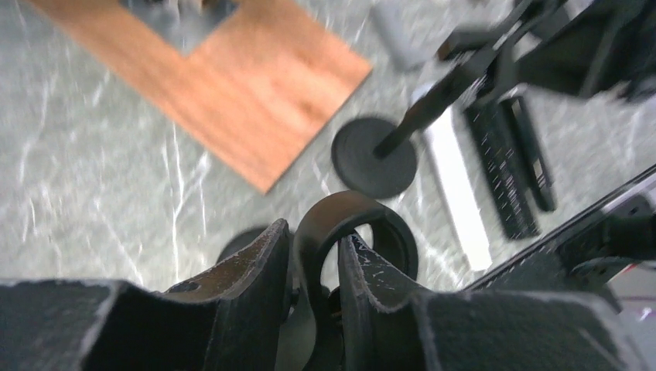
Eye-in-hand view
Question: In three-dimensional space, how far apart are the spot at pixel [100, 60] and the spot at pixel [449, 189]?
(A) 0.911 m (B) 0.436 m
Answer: B

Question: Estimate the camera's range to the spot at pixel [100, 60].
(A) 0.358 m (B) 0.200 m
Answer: A

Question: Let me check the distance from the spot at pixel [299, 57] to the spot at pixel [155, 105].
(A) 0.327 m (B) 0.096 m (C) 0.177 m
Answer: C

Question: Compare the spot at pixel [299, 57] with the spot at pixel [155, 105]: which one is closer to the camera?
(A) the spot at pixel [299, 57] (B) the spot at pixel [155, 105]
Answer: B

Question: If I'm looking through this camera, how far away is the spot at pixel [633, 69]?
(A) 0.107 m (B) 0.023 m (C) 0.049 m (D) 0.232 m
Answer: D

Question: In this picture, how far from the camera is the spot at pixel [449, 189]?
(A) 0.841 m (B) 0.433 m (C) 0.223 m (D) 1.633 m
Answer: B

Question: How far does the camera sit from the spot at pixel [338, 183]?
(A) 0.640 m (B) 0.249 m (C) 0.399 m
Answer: C

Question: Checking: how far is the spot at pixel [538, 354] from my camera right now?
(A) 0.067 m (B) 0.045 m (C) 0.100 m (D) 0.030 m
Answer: D

